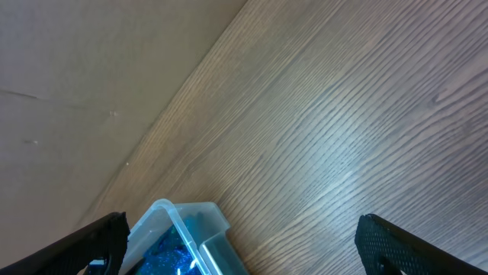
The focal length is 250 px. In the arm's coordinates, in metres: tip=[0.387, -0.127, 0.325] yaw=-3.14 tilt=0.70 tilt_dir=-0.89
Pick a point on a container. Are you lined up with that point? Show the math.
Container: pixel (216, 259)
Spot straight below the gripper: (342, 177)
Gap right in the picture: about -0.178 m
Gap up in the picture: about -0.129 m
Picture right, in the arm's axes = (cos(yaw), sin(yaw)) = (cos(-3.14), sin(-3.14)) = (-1.000, -0.002)
Picture up, in the arm's axes = (-sin(yaw), cos(yaw)) = (0.002, -1.000)
Move = gap right * picture right + gap up * picture up = -0.178 * (-1.000, -0.002) + (-0.129) * (0.002, -1.000) = (0.178, 0.129) m
Goal = tip + move = (0.387, -0.127) + (0.178, 0.129) = (0.565, 0.002) m
Length of the move = sqrt(0.178^2 + 0.129^2) = 0.220 m
Lined up (within 0.02 m)? 0.220 >= 0.02, so no
